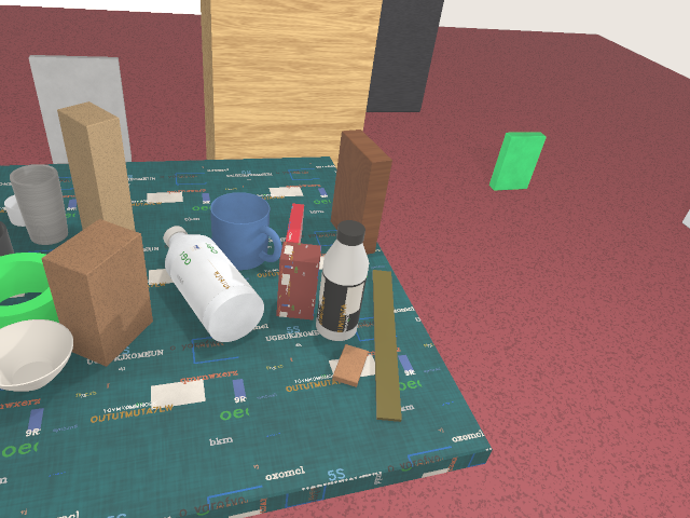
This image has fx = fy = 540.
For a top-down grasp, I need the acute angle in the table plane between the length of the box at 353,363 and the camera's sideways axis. Approximately 74 deg
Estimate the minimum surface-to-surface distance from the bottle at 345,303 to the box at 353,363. Approximately 13 millimetres
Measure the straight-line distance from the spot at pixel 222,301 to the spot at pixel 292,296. Approximately 94 millimetres
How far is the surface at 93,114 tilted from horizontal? Approximately 0 deg
